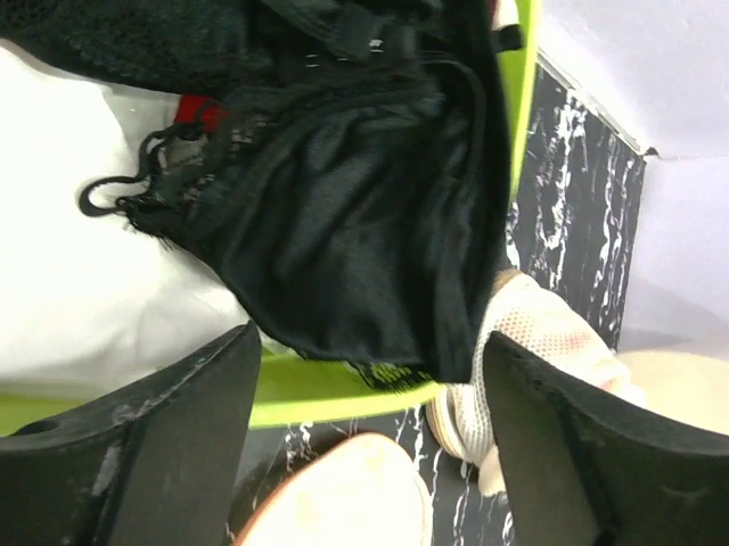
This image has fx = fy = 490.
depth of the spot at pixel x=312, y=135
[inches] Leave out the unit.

6.3

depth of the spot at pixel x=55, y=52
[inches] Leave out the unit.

5.0

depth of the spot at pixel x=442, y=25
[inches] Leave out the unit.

6.3

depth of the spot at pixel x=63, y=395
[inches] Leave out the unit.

5.2

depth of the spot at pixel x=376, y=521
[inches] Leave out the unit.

12.8

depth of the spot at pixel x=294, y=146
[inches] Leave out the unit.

6.2

